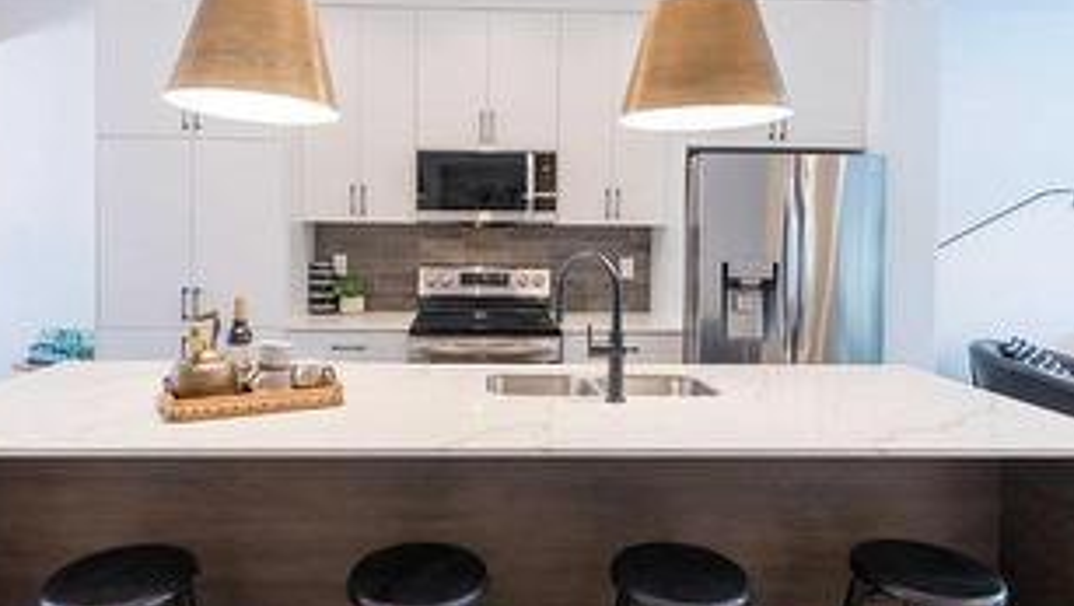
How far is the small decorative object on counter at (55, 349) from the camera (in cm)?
404.3
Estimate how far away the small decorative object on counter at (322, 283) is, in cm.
409.0
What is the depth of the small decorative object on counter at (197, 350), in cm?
185.2
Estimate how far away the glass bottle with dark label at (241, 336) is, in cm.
197.3
